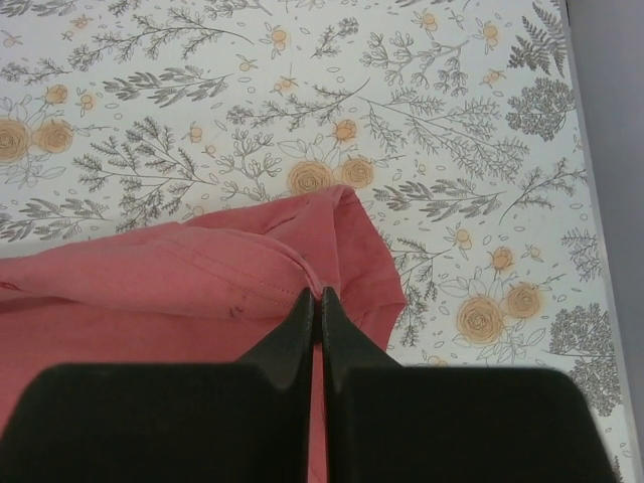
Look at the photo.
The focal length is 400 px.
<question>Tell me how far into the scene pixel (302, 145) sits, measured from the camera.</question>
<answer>Somewhere near 34.1 cm.</answer>
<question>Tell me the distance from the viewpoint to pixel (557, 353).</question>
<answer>Its depth is about 32.4 cm.</answer>
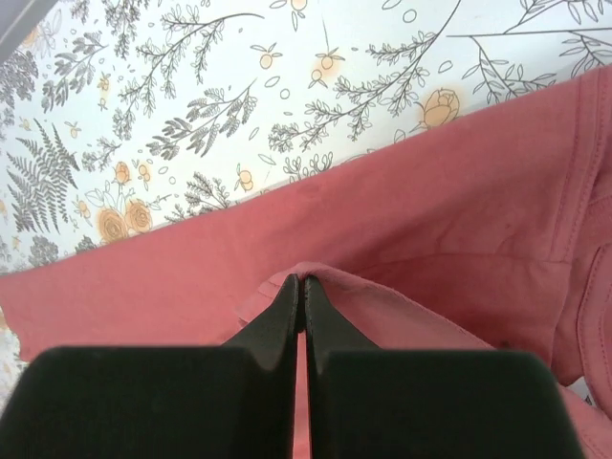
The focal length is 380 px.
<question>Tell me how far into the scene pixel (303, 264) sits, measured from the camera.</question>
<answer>Somewhere near 22.4 cm.</answer>
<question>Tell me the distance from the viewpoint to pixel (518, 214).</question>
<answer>Its depth is about 17.5 cm.</answer>
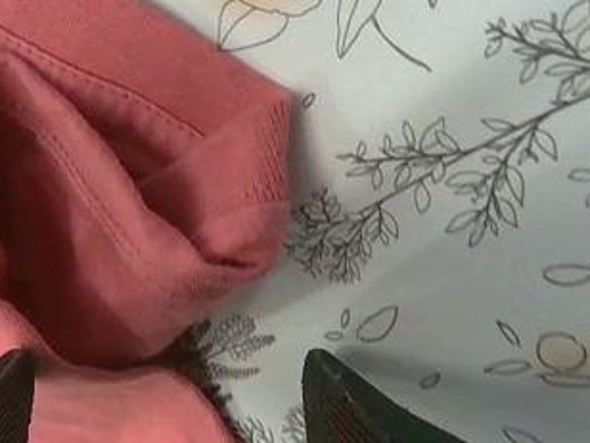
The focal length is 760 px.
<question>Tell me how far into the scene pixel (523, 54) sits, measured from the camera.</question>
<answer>Somewhere near 11.8 cm.</answer>
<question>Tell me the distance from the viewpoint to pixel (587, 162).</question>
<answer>Its depth is about 11.9 cm.</answer>
